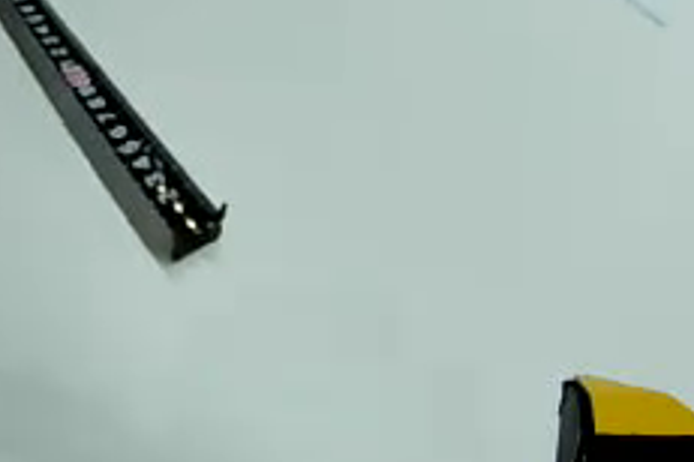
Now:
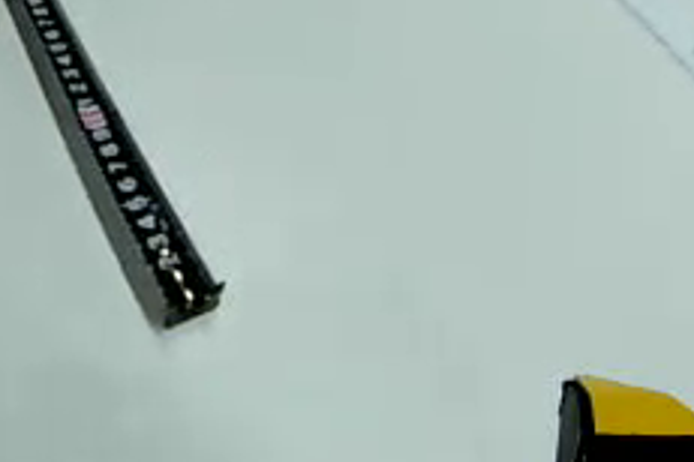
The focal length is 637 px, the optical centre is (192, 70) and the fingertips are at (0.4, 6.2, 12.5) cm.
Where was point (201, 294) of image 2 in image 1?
[204, 222]
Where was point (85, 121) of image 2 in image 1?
[70, 80]
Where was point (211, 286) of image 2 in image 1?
[213, 213]
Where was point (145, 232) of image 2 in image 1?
[142, 172]
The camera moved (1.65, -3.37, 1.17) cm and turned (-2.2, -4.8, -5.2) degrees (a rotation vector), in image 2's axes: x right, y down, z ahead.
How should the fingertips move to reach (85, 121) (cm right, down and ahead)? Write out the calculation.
Match in image 1: (70, 80)
Lens distortion: small
Corrected for the turn = (70, 80) rotated by (2.2, 4.8, 5.2) degrees = (125, 47)
Shift in y = 47 - 121 = -74 px
Pixels from centre = 47 - 70 = -23 px
Depth = (focal length * move down - pixels from centre * move ahead) / shift = (637 * (-3.37) - (-23) * 1.17) / (-74) = (-2146.69 - (-26.91)) / (-74) = -2119.78 / (-74) = 28.6 cm
Right of the camera = (x - centre x) * depth / focal length = (85 - 192) * 28.6 / 637 = -4.8 cm
Down from the camera = (y - centre y) * depth / focal length = (121 - 70) * 28.6 / 637 = 2.3 cm
From the fingertips = (right, down, depth) - fingertips = (-4.8, 2.3, 28.6) - (0.4, 6.2, 12.5) = (-5.2, -3.9, 16.1) cm
Between the fingers? no
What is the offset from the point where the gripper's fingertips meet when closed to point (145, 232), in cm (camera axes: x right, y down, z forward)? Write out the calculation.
Match in image 1: (142, 172)
Lens distortion: small
Corrected for the turn = (142, 172) rotated by (2.2, 4.8, 5.2) degrees = (188, 144)
Shift in y = 144 - 232 = -88 px
Pixels from centre = 144 - 70 = 74 px
Depth = (focal length * move down - pixels from centre * move ahead) / shift = (637 * (-3.37) - 74 * 1.17) / (-88) = (-2146.69 - 86.58) / (-88) = -2233.27 / (-88) = 25.4 cm
Right of the camera ≈ -1.9 cm
Down from the camera ≈ 6.7 cm
From the fingertips = (right, down, depth) - fingertips = (-1.9, 6.7, 25.4) - (0.4, 6.2, 12.5) = (-2.3, 0.5, 12.9) cm
Between the fingers? no
